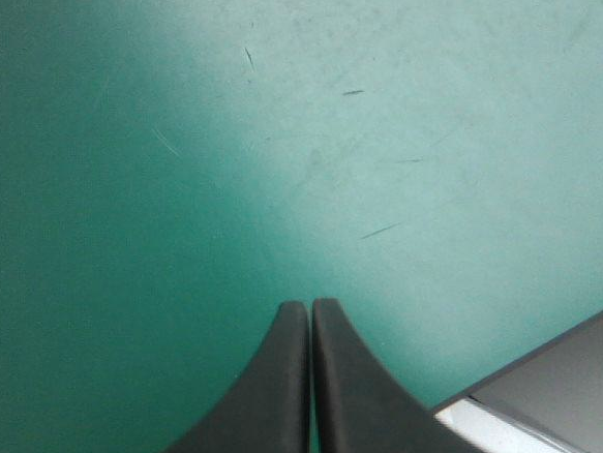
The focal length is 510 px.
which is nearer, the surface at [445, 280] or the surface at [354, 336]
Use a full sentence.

Out of the surface at [445, 280] and the surface at [354, 336], closest to the camera is the surface at [354, 336].

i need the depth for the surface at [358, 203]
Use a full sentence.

In camera coordinates, the surface at [358, 203] has a depth of 0.212 m.

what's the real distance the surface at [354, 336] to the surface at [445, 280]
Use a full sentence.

Going straight from the surface at [354, 336] to the surface at [445, 280] covers 0.115 m.

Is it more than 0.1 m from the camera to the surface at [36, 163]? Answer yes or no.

yes

